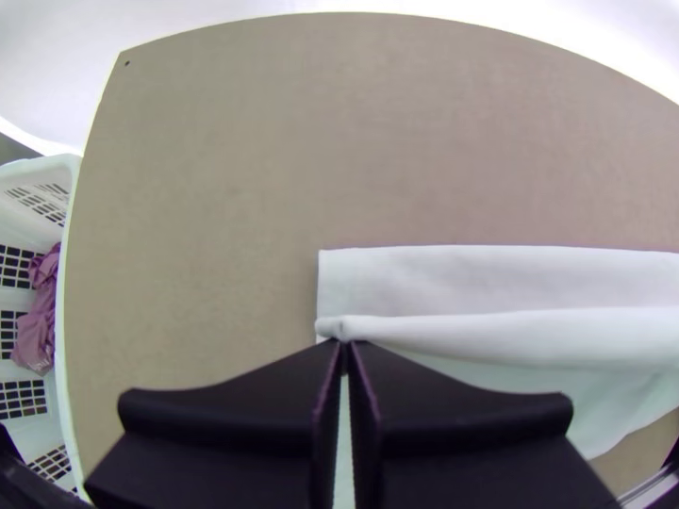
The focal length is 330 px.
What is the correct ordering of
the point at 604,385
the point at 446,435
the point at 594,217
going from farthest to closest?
1. the point at 594,217
2. the point at 604,385
3. the point at 446,435

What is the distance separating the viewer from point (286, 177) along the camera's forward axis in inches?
9.21

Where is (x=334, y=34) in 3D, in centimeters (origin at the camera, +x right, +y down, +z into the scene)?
(-0.5, -20.4, 25.1)

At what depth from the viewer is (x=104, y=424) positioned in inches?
8.43

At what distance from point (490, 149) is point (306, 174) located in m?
0.147

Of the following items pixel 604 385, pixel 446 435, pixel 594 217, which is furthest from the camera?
pixel 594 217

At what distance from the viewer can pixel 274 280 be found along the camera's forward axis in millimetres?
225

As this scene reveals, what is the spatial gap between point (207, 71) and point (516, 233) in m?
0.302

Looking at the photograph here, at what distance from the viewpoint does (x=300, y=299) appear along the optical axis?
222 mm

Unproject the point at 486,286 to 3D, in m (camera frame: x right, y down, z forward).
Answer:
(0.102, 0.022, 0.210)

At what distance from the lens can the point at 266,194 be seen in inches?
9.18

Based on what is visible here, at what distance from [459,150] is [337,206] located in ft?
0.347

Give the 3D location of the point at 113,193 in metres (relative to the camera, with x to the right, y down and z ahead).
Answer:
(-0.206, -0.056, 0.241)

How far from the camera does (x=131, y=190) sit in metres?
0.240

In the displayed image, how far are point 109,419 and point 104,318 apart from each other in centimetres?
9.7

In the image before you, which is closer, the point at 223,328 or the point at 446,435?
the point at 446,435

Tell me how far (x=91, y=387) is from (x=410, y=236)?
314 millimetres

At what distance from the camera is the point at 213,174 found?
9.35 inches

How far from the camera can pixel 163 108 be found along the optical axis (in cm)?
25.0

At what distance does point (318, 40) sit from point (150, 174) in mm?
192

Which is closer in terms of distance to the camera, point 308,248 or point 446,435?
point 446,435

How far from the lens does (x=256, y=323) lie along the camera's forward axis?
221mm

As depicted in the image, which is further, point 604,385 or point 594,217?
point 594,217
